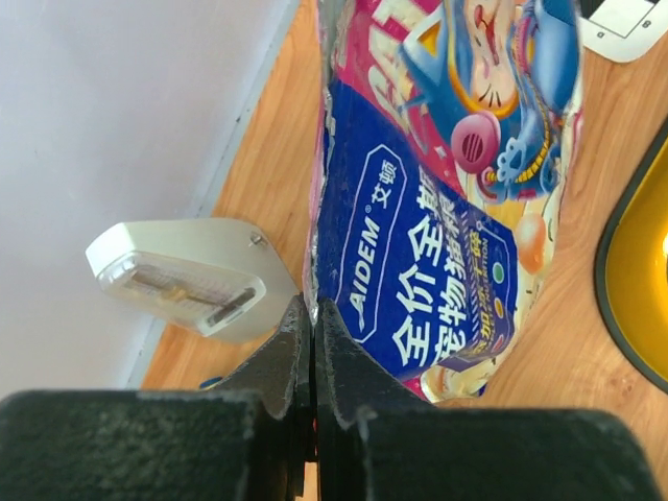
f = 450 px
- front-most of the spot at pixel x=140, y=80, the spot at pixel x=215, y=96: the spot at pixel x=140, y=80
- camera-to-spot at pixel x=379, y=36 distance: 17.8 centimetres
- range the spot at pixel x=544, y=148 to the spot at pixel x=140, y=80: 34.4 centimetres
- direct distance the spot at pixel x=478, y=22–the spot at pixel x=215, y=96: 35.2 centimetres
